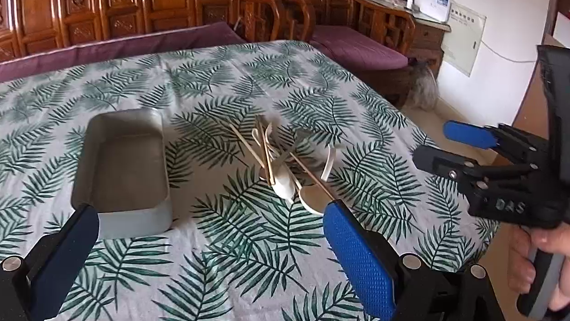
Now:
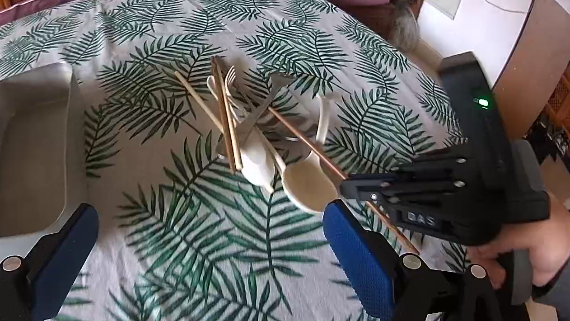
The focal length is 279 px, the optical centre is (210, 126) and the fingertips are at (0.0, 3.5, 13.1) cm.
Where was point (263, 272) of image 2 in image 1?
[284, 249]
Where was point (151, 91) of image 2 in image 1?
[213, 136]
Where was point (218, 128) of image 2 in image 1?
[259, 163]
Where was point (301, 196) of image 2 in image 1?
[310, 203]
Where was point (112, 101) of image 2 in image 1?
[185, 140]
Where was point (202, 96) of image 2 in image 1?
[249, 142]
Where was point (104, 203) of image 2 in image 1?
[182, 203]
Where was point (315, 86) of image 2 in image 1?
[328, 139]
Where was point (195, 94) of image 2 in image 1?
[244, 140]
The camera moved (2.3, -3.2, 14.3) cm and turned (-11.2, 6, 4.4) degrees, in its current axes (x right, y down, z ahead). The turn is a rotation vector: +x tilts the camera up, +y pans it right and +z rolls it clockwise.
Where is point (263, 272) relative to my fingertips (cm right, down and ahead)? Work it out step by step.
Match in image 1: (284, 249)
Lens distortion: significant, but it mostly cancels in the depth
With the camera's turn undone = (284, 249) rotated by (11.2, -6, -4.4) degrees = (256, 182)
Parallax in y = 182 - 272 = -90 px
Pixels from centre = 182 - 126 = 56 px
Depth = (focal length · move down - pixels from centre · move ahead) / parallax = (279 · (-3.2) - 56 · 14.3) / (-90) = (-892.8 - 800.8) / (-90) = -1693.6 / (-90) = 18.8 cm
Right of the camera ≈ 4.0 cm
Down from the camera ≈ 11.1 cm
Offset = (right, down, depth) - fingertips = (4.0, 11.1, 18.8) - (0.0, 3.5, 13.1) = (4.0, 7.6, 5.7) cm
Between the fingers? no
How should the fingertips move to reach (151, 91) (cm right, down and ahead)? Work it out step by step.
Match in image 1: (213, 136)
Lens distortion: small
With the camera's turn undone = (213, 136) rotated by (11.2, -6, -4.4) degrees = (182, 82)
Parallax in x = 182 - 151 = 31 px
Pixels from centre = 182 - 210 = -28 px
Depth = (focal length · move right - pixels from centre · move ahead) / parallax = (279 · 2.3 - (-28) · 14.3) / 31 = (641.7 - (-400.4)) / 31 = 1042.1 / 31 = 33.6 cm
Right of the camera ≈ -7.2 cm
Down from the camera ≈ -4.3 cm
Offset = (right, down, depth) - fingertips = (-7.2, -4.3, 33.6) - (0.0, 3.5, 13.1) = (-7.2, -7.8, 20.5) cm
Between the fingers? no
